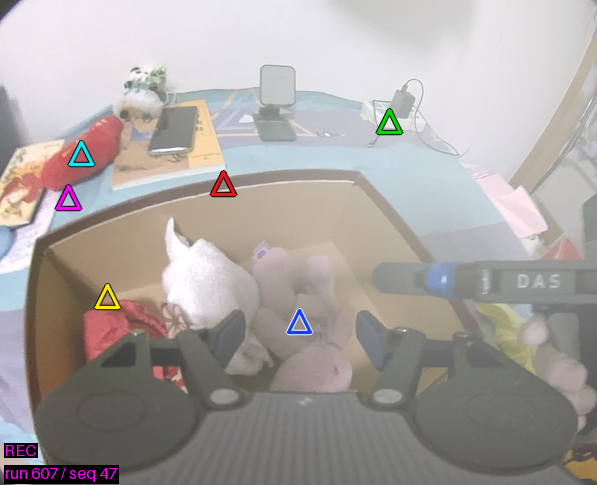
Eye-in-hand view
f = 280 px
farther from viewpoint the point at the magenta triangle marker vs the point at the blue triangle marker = point at the magenta triangle marker
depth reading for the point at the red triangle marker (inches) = 9
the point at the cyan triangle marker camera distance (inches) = 12
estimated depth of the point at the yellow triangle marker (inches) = 9
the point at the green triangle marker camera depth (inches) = 23
